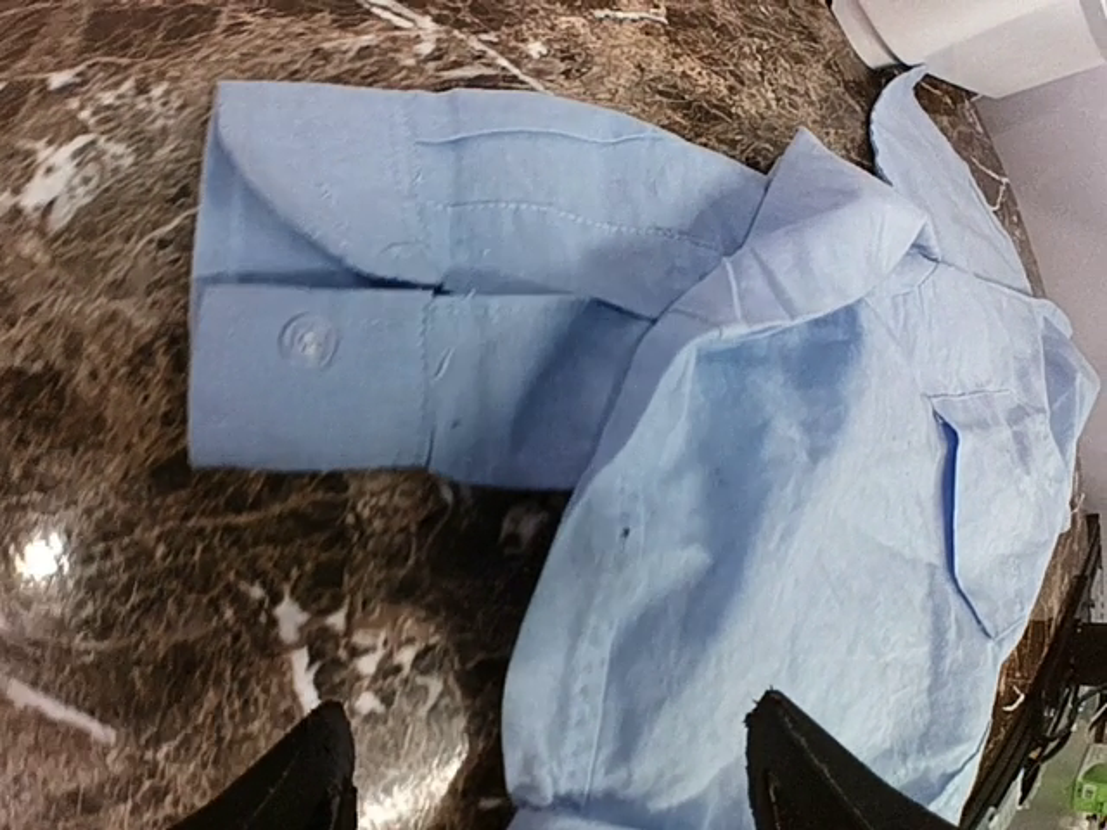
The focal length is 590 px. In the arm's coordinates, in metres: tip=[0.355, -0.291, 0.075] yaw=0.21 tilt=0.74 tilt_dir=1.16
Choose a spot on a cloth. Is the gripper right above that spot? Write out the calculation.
Cloth: at (801, 389)
Where the gripper would land: (443, 659)
Offset right in the picture ≈ 0.090 m
Offset up in the picture ≈ 0.071 m
Picture right, in the arm's axes = (cos(yaw), sin(yaw)) = (cos(0.21), sin(0.21)) = (0.978, 0.208)
Picture up, in the arm's axes = (-sin(yaw), cos(yaw)) = (-0.208, 0.978)
Move = offset right · picture right + offset up · picture up = 0.090 · (0.978, 0.208) + 0.071 · (-0.208, 0.978) = (0.073, 0.088) m
Target = tip + move = (0.355, -0.291) + (0.073, 0.088) = (0.428, -0.203) m
Distance to move = √(0.073² + 0.088²) = 0.114 m
Lined up (within 0.02 m)? 0.114 ≥ 0.02, so no
